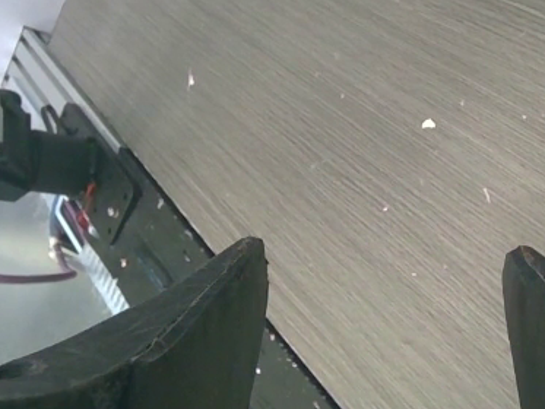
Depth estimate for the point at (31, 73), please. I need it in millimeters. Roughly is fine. around 878 millimeters
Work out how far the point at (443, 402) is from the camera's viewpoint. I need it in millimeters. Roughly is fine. around 367 millimeters
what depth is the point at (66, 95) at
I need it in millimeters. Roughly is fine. around 792 millimeters
